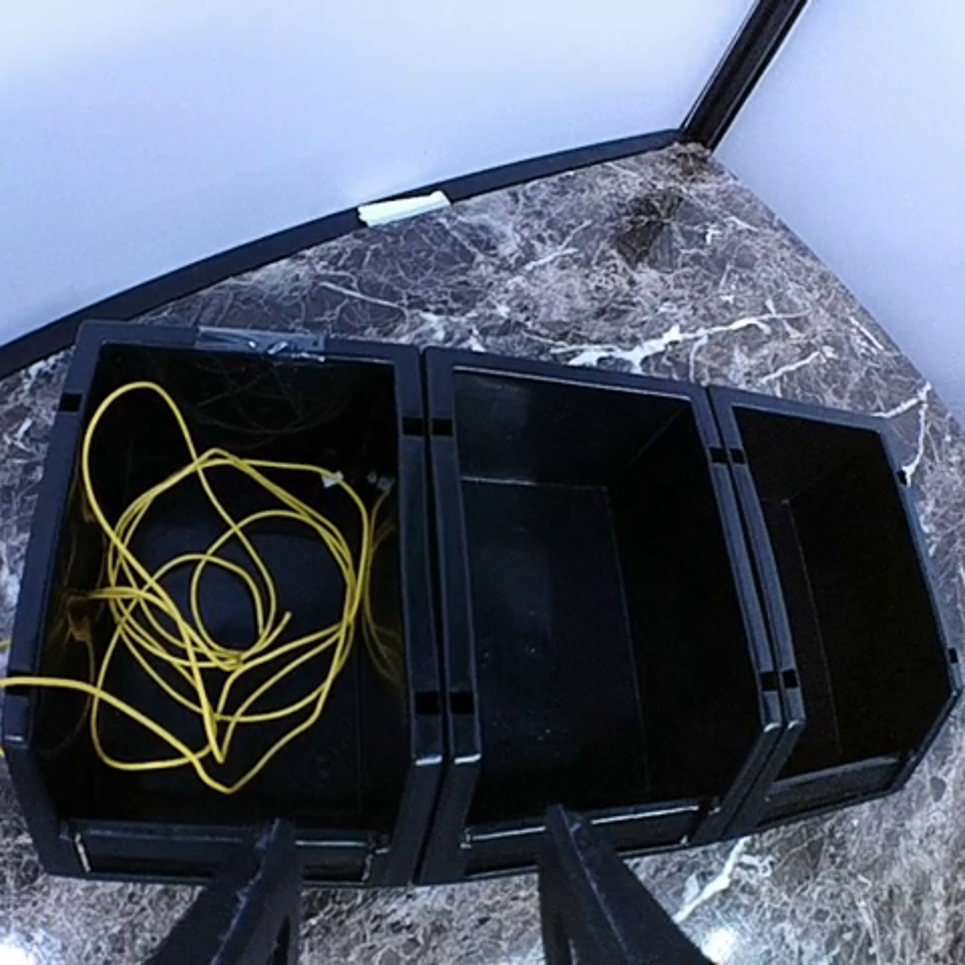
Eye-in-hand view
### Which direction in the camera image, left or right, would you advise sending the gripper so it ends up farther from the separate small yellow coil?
Right

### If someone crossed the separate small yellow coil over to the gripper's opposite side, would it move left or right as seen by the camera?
Right

